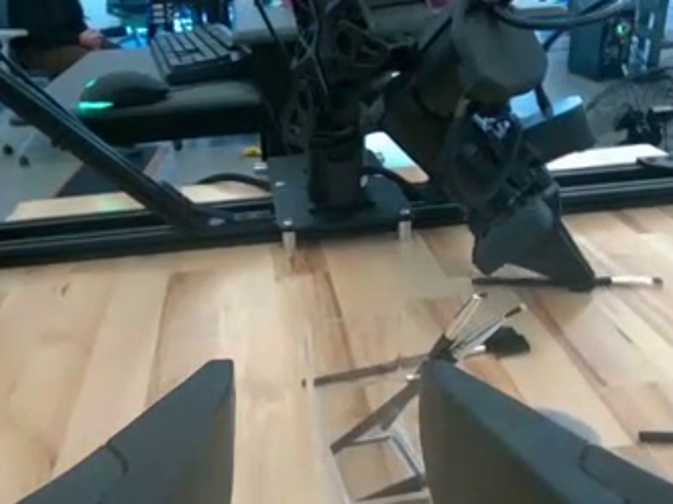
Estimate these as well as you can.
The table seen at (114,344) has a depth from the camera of 46.6 centimetres.
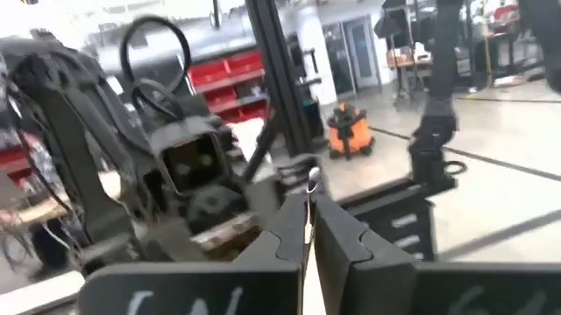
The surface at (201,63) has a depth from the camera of 390.1 centimetres.
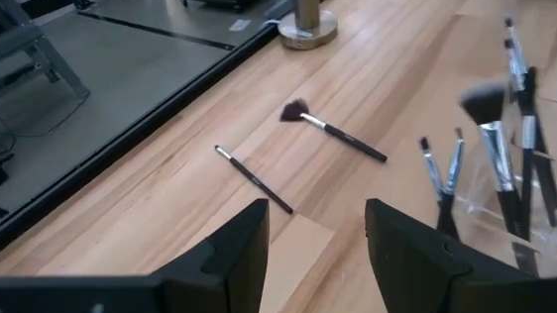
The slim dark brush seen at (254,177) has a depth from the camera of 34.2 centimetres.
